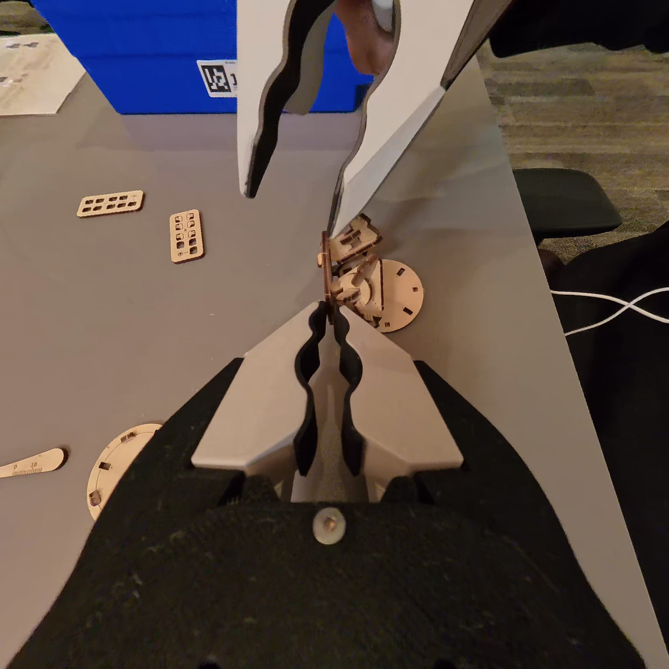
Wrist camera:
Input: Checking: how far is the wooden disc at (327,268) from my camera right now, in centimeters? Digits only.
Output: 14.5
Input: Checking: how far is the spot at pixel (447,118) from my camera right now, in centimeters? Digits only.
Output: 29.2
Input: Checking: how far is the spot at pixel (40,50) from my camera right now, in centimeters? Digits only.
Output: 39.0
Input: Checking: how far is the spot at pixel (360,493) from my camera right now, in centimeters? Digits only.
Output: 14.8
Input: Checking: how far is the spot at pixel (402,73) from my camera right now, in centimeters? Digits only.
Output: 9.7
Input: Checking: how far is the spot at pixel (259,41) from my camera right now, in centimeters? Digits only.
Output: 10.1
